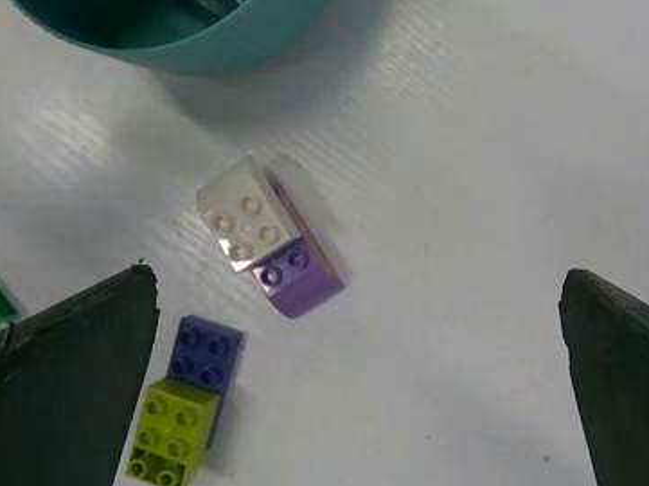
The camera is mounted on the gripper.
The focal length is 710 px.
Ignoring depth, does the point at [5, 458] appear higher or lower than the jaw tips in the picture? Lower.
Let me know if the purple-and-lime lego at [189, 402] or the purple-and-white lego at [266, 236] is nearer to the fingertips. The purple-and-white lego.
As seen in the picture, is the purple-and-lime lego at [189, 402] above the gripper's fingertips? No.
